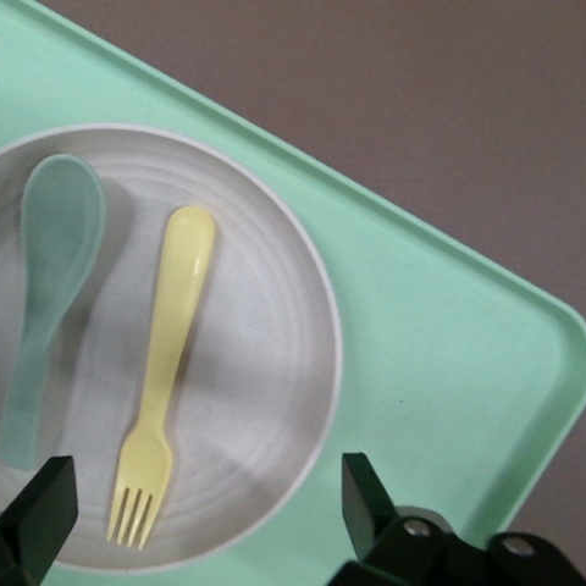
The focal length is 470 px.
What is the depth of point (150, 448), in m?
0.22
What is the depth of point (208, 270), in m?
0.22
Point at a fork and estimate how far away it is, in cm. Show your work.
Pixel: (147, 457)
Opposite edges: (129, 545), (196, 207)
Size in the image = √((196 − 129)² + (545 − 207)²) = 345 px
Actual size ≈ 16.3 cm
Depth = focal length × actual size ÷ size in the image = 470 × 16.3 ÷ 345 = 22.2 cm
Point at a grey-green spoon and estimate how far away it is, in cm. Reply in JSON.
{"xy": [62, 204], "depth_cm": 20.5}
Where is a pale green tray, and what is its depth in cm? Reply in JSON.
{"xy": [470, 366], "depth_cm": 22.6}
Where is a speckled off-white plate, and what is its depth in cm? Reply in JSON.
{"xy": [253, 405], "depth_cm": 22.9}
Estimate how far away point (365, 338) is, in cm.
22.6
